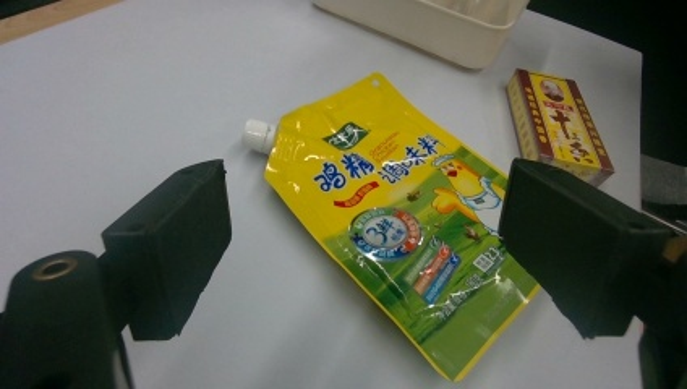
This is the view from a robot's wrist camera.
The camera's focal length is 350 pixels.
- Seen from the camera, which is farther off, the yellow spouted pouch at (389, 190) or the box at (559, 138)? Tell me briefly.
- Farther: the box
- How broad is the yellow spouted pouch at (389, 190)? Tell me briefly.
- roughly 0.202 m
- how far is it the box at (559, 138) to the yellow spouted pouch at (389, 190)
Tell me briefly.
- 0.154 m or so.
